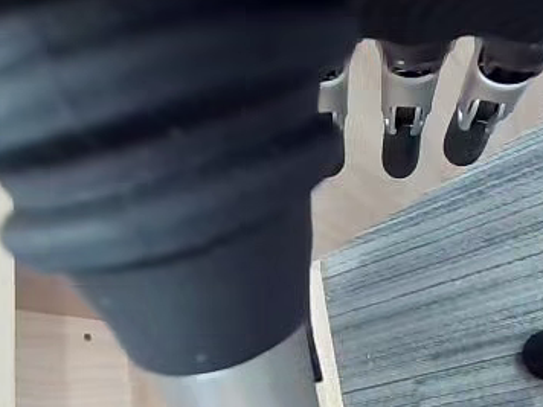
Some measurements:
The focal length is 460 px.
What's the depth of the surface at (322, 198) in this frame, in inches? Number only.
22

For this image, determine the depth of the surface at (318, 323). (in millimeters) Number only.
672

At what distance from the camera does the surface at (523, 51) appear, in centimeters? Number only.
10

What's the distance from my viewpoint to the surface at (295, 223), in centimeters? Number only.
7

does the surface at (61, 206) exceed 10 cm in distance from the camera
no

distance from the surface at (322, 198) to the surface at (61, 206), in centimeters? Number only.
50

